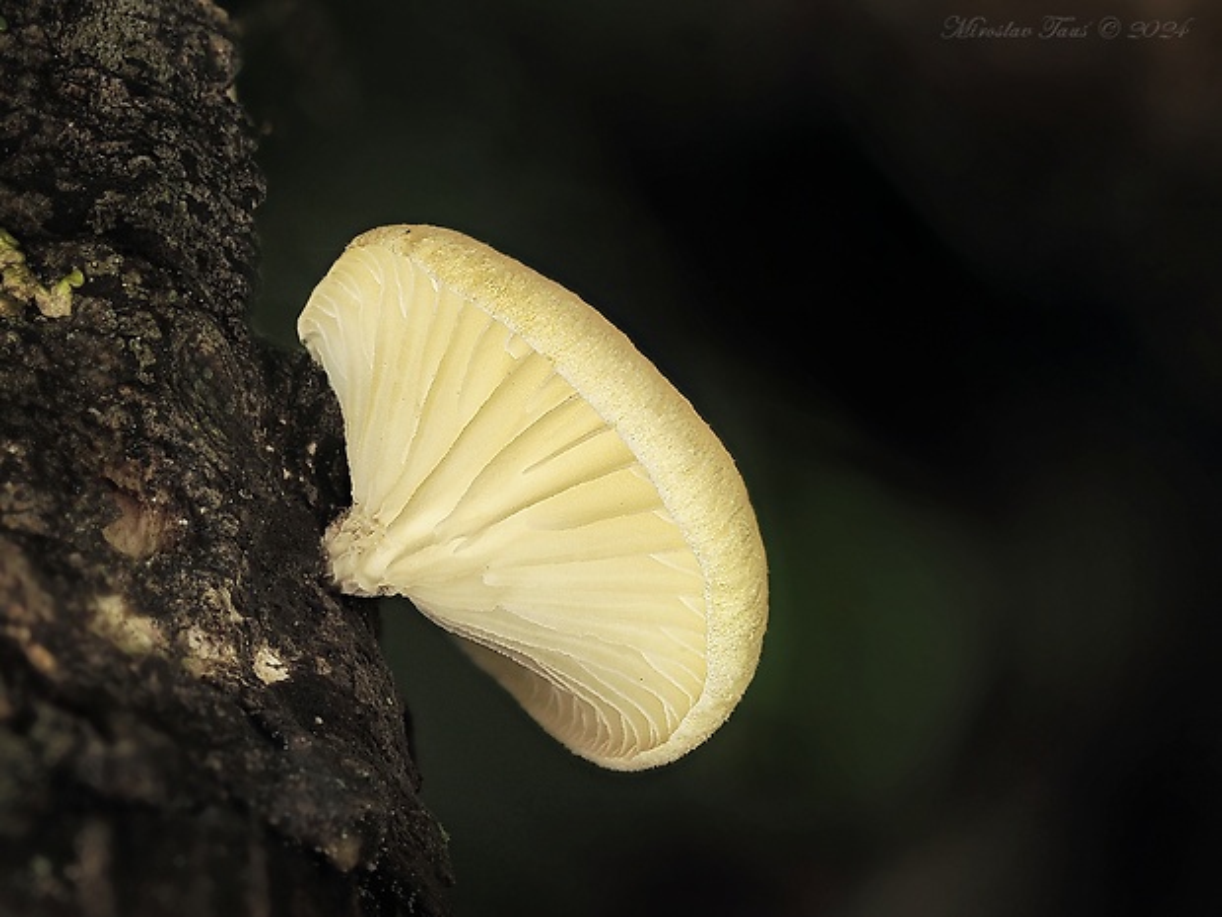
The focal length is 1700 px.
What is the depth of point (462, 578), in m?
0.070
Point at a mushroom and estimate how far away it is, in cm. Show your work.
Position in the image: (539, 493)
Endpoints: (349, 245), (716, 726)
Size in pixels = √((716 - 349)² + (726 - 245)²) = 605 px
True size ≈ 2.4 cm
Distance from the camera = focal length · true size / size in pixels = 1700 · 2.4 / 605 = 6.7 cm
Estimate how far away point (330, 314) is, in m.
0.072
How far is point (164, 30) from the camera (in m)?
0.069
